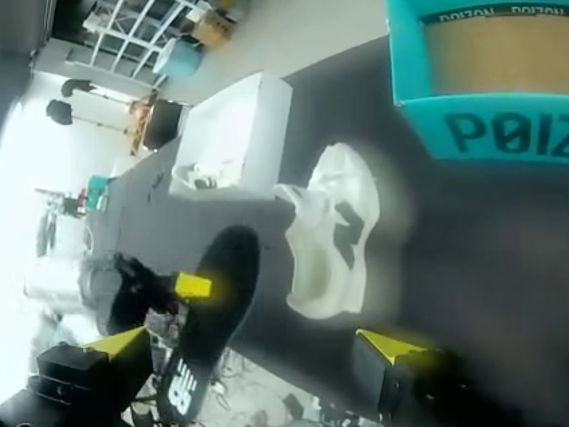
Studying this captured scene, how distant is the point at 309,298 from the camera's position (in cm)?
39.3

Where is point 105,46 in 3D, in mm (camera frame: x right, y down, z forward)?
(-2892, -2895, 3445)

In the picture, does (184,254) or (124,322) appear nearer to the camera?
(124,322)

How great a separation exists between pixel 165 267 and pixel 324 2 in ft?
7.349

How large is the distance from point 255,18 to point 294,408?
3.429 metres

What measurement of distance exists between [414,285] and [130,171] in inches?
72.70

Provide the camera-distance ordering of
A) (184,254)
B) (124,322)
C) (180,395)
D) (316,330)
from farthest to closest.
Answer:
(184,254) > (316,330) > (124,322) > (180,395)

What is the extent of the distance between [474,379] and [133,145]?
4.935 metres

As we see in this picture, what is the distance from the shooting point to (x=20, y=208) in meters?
2.843

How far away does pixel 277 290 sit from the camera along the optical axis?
562 mm

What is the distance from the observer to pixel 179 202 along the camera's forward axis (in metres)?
0.994

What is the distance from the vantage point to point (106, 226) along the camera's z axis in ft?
6.694

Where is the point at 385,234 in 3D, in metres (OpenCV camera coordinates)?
(0.160, 0.031, 0.426)

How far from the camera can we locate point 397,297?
1.273 feet

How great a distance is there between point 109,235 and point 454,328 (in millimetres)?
2229

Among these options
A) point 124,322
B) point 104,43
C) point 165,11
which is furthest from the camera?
point 104,43

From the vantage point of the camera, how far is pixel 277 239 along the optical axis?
594mm

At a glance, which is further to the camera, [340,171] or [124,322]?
[340,171]

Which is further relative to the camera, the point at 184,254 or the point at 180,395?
the point at 184,254

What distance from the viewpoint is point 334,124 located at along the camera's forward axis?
54.1cm

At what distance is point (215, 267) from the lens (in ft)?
1.093

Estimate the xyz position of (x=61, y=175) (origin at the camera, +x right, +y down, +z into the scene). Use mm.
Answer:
(-3378, -650, 3319)

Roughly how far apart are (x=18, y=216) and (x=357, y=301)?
468.7 centimetres
